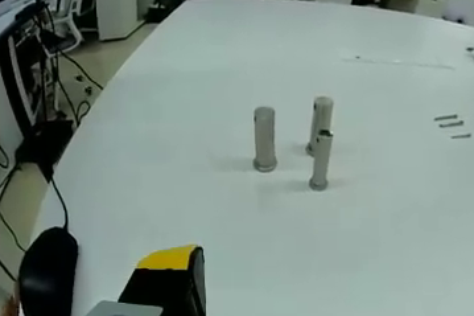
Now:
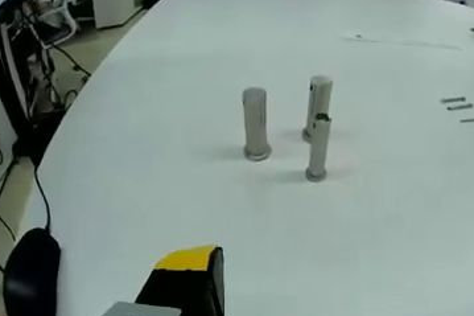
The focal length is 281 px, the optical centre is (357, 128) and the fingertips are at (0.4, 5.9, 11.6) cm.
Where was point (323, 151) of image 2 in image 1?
[325, 163]
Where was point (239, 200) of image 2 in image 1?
[248, 207]
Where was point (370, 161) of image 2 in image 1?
[368, 174]
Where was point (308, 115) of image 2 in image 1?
[311, 131]
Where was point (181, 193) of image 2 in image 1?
[193, 200]
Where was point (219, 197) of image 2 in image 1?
[229, 204]
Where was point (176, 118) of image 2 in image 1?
[187, 131]
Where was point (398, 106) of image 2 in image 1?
[394, 123]
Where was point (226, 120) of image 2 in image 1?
[233, 134]
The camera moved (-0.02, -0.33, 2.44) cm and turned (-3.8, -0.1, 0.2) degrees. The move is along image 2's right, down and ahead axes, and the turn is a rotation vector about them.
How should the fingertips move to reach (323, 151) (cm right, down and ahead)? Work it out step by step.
Same point in image 1: (325, 163)
Lens distortion: small
With the camera's turn undone = (325, 163) rotated by (3.8, 0.1, -0.2) degrees = (326, 144)
Shift in y = 144 - 151 = -7 px, too small to triangulate
Estimated depth ≈ 22.2 cm
Right of the camera = (x - centre x) × depth / focal length = (323 - 357) × 22.2 / 281 = -2.7 cm
Down from the camera = (y - centre y) × depth / focal length = (151 - 128) × 22.2 / 281 = 1.8 cm
From the fingertips = (right, down, depth) - fingertips = (-2.7, 1.8, 22.2) - (0.4, 5.9, 11.6) = (-3.1, -4.1, 10.6) cm
Would closing now pinch that exact spot? no
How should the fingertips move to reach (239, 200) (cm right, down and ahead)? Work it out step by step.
Same point in image 1: (248, 207)
Lens distortion: large, but it has little effect on this depth
With the camera's turn undone = (248, 207) rotated by (3.8, 0.1, -0.2) degrees = (251, 188)
Shift in x = 251 - 239 = 12 px
Pixels from centre = 251 - 357 = -106 px
Depth = (focal length × move right - pixels from centre × move ahead) / shift = (281 × (-0.02) - (-106) × 2.44) / 12 = (-5.62 - (-258.64)) / 12 = 253.02 / 12 = 21.1 cm
Right of the camera ≈ -9.7 cm
Down from the camera ≈ 5.9 cm
From the fingertips = (right, down, depth) - fingertips = (-9.7, 5.9, 21.1) - (0.4, 5.9, 11.6) = (-10.1, 0.0, 9.5) cm
Would closing now pinch that exact spot? no
